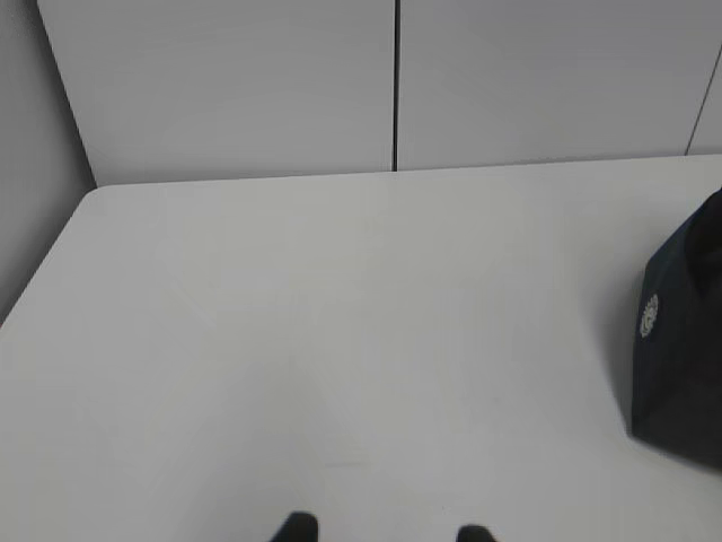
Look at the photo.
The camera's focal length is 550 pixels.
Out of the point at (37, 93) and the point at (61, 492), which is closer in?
The point at (61, 492).
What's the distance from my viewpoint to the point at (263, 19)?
57cm.
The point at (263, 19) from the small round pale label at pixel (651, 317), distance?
45cm.
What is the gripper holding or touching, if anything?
Nothing that can be seen.
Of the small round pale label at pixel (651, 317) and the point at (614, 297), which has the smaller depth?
The small round pale label at pixel (651, 317).
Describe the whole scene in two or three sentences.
A mostly empty white table stands against pale grey panels. A dark object with a small round pale emblem on its side is partly in view at the right edge. Two dark gripper tips show at the bottom of the photo.
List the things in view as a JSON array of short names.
["white table", "grey panels", "dark object with a round pale emblem", "two dark gripper tips"]
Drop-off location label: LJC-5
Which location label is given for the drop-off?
The drop-off location label is LJC-5.
